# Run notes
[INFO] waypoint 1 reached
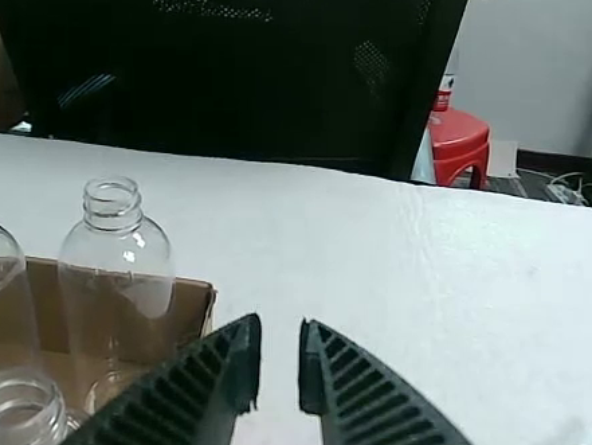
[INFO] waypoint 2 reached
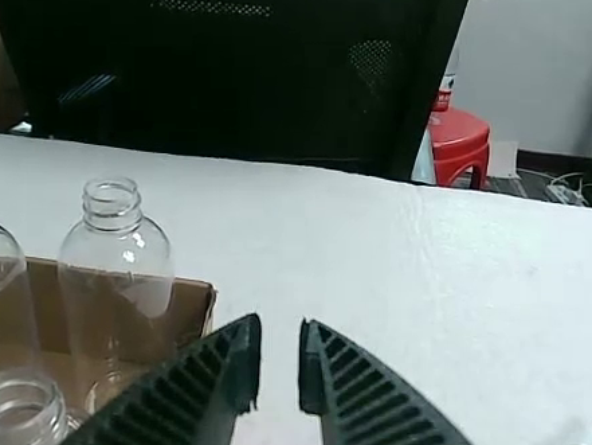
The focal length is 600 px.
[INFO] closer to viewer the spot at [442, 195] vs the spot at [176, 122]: spot at [442, 195]
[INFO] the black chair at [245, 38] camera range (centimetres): 59.6
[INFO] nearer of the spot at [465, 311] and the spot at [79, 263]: spot at [79, 263]
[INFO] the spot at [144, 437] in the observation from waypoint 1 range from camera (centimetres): 9.1
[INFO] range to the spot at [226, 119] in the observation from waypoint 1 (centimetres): 66.2
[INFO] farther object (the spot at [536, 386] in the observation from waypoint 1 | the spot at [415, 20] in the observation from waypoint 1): spot at [415, 20] in the observation from waypoint 1
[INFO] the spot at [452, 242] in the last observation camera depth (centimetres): 44.6
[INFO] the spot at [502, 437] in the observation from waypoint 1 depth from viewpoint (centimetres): 29.8
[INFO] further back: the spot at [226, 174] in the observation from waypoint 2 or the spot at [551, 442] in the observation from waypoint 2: spot at [226, 174] in the observation from waypoint 2
